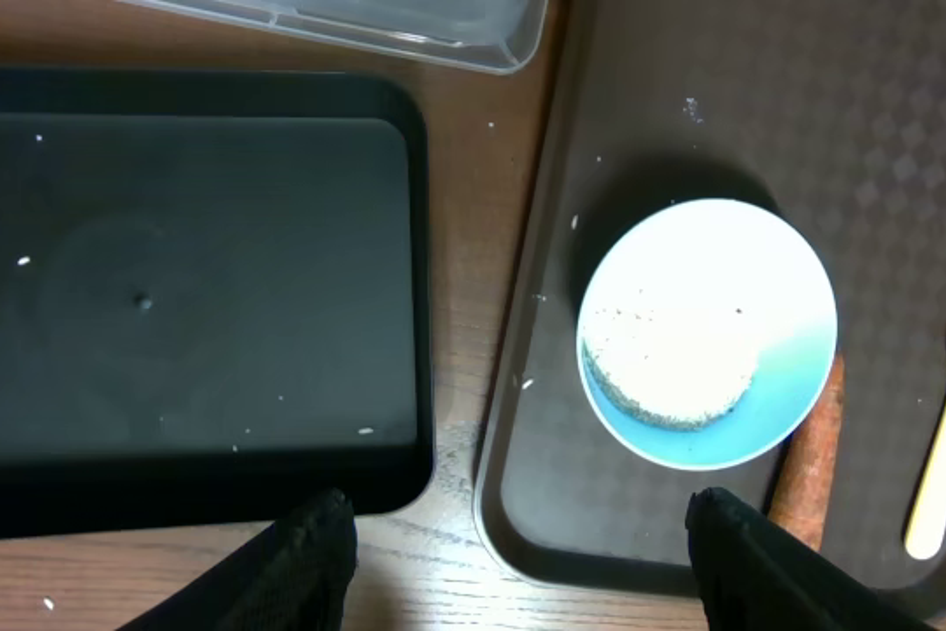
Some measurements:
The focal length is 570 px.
gripper close to the black tray near (181, 263): should it move right or left to back off? Right
Which sideways move, left or right, gets the gripper away from the bowl near (796, 333)? Left
